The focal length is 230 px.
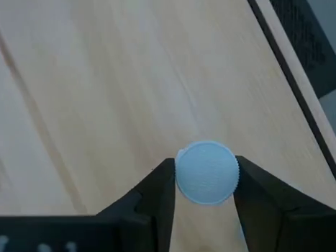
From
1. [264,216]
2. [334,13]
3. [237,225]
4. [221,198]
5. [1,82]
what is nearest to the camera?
[264,216]

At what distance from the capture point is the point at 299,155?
18.9cm

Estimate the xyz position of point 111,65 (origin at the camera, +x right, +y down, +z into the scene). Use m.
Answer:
(-0.046, -0.049, 0.190)

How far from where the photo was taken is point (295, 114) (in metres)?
0.190

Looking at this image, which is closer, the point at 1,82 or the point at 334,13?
the point at 1,82

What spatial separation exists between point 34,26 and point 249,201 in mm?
205

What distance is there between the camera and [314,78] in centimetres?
50.6

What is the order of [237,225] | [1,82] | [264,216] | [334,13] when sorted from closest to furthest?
[264,216] → [237,225] → [1,82] → [334,13]

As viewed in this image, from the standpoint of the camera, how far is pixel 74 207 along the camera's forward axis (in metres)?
0.227

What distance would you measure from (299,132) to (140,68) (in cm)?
14.2

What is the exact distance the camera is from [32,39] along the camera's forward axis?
0.190 meters

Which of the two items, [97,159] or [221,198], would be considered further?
[97,159]

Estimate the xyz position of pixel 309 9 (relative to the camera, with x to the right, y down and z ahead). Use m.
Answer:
(0.324, -0.266, 0.514)

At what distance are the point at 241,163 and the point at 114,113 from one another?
0.121 metres

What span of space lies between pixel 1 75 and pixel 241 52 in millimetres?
228

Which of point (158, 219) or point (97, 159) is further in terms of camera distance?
point (97, 159)

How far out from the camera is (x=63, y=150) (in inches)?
7.34

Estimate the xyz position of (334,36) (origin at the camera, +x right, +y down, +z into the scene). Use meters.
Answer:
(0.801, -0.427, 1.070)

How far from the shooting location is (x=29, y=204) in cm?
22.7

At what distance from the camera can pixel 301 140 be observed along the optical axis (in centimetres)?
18.9

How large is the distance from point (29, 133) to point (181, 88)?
6.10 inches

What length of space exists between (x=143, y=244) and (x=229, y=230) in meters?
0.152

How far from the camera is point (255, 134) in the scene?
0.619 ft
